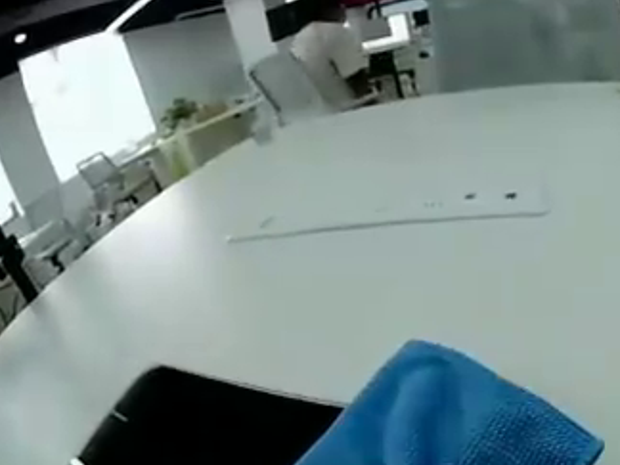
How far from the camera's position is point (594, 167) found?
0.291 metres

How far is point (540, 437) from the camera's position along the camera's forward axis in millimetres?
85

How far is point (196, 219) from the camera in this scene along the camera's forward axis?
545 mm

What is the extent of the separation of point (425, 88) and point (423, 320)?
2504 mm

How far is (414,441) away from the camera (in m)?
0.106

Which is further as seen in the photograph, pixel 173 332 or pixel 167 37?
pixel 167 37

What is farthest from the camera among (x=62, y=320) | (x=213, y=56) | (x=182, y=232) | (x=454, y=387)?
(x=213, y=56)

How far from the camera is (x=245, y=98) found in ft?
14.369

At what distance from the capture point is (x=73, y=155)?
418.4 centimetres

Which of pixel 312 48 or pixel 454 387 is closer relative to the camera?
pixel 454 387

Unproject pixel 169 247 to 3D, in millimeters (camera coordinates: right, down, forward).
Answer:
(-174, 14, 478)

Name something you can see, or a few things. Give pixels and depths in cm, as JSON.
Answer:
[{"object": "flat white strip", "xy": [387, 213], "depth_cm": 33.2}, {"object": "blue cleaning cloth", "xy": [460, 433], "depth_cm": 10.0}]

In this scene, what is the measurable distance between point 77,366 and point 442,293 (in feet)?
1.010

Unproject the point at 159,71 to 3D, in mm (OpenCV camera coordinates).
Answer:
(-2157, -2284, 5092)

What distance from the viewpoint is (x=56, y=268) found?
11.378ft

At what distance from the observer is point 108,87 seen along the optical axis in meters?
4.521

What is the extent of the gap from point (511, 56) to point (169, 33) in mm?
5748

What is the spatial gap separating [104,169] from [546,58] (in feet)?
12.942
